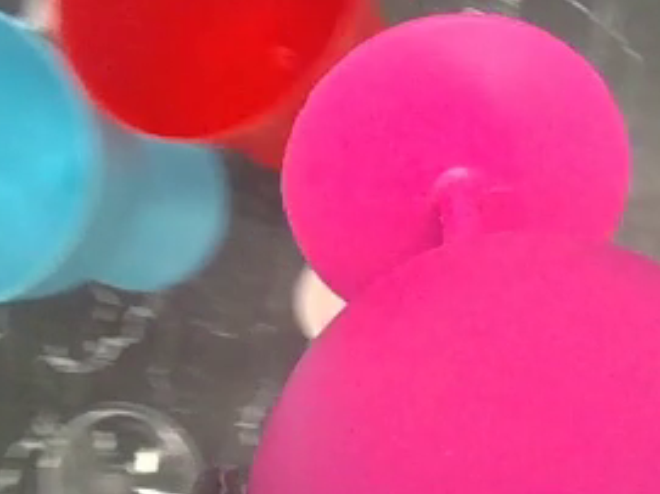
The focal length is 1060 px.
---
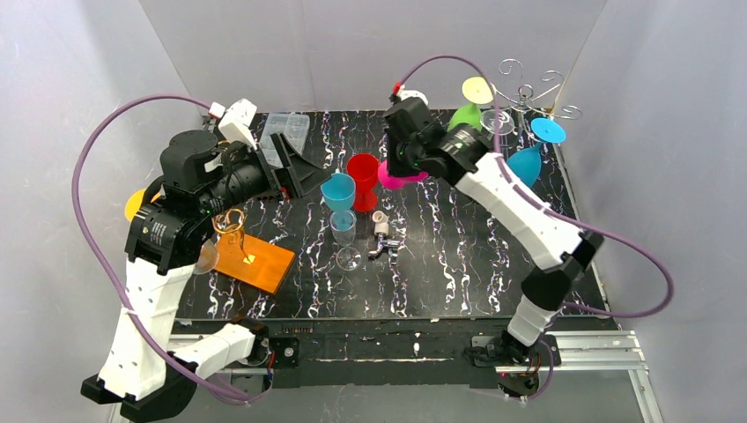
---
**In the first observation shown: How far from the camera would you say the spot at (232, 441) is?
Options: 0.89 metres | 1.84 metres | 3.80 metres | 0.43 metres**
0.43 metres

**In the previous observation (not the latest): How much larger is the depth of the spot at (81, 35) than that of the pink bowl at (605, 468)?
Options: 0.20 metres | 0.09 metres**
0.20 metres

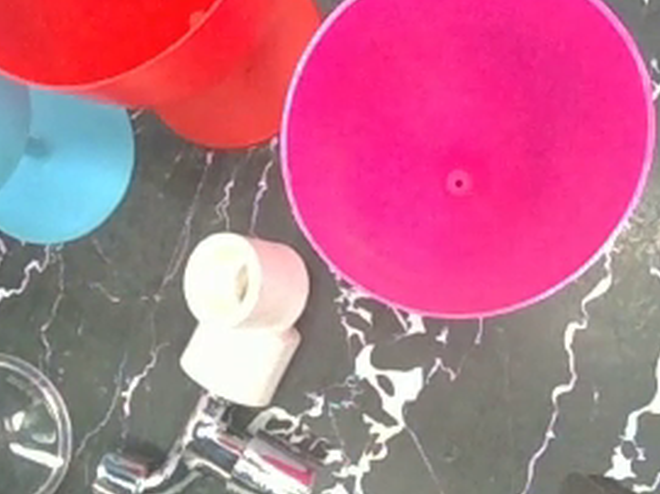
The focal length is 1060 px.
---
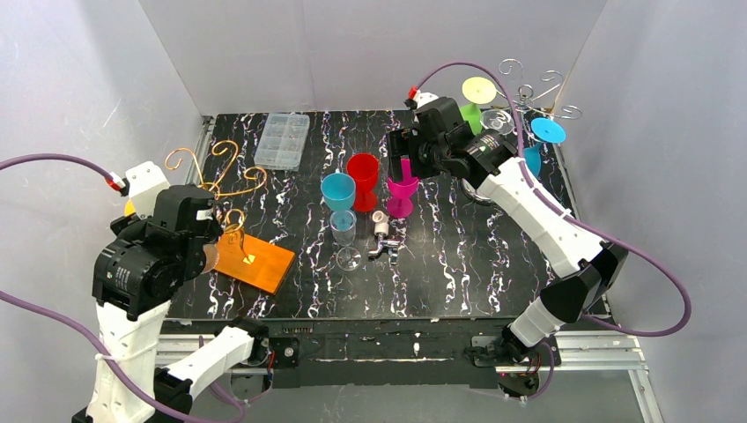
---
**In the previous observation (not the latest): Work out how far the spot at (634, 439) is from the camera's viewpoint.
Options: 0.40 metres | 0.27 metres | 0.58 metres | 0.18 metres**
0.40 metres

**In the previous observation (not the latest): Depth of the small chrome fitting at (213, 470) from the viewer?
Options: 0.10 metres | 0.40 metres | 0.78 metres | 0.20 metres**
0.40 metres

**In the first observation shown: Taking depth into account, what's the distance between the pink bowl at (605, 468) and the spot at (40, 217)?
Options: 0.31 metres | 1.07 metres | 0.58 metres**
0.31 metres

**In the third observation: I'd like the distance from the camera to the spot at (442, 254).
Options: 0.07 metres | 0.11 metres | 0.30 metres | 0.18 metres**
0.30 metres

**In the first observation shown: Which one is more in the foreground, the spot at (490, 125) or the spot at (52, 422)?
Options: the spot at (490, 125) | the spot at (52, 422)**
the spot at (490, 125)

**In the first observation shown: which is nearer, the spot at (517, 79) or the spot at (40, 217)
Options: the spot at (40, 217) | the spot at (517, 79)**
the spot at (517, 79)

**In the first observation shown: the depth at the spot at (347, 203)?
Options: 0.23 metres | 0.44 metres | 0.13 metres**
0.23 metres

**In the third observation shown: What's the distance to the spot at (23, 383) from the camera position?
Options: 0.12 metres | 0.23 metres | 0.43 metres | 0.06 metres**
0.43 metres

